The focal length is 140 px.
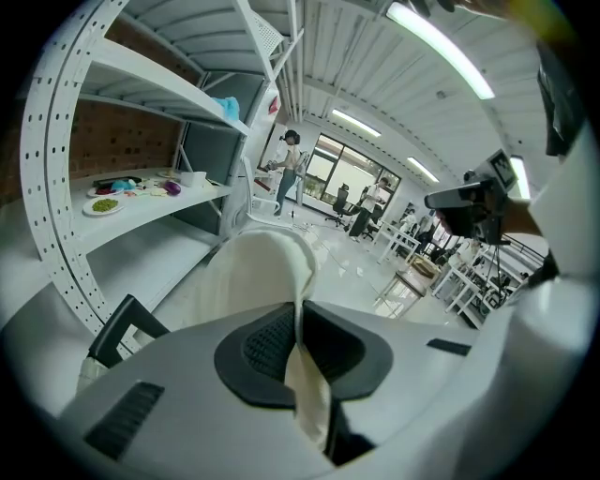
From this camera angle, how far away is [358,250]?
283.1 cm

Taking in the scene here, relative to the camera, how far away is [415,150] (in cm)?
267.1

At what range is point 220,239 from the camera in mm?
1076

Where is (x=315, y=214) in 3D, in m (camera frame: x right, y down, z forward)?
(0.556, -0.646, 4.344)

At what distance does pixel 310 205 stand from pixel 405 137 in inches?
133.10

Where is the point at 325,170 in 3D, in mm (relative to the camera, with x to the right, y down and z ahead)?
(980, -2255, 4613)

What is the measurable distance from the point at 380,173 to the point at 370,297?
4.858 metres

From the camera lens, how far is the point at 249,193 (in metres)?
0.770

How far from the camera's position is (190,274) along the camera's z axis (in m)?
0.836

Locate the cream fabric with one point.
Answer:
[268, 273]

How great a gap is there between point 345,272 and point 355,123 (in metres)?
3.169

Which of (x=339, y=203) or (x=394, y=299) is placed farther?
(x=339, y=203)

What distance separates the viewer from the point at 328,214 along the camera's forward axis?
15.924 ft

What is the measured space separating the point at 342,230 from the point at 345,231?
0.089 m

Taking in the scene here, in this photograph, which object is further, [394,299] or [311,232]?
[311,232]

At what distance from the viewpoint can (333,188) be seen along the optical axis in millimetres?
4823

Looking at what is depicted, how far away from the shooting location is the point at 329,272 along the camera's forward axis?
1632 millimetres

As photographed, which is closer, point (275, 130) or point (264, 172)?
point (264, 172)
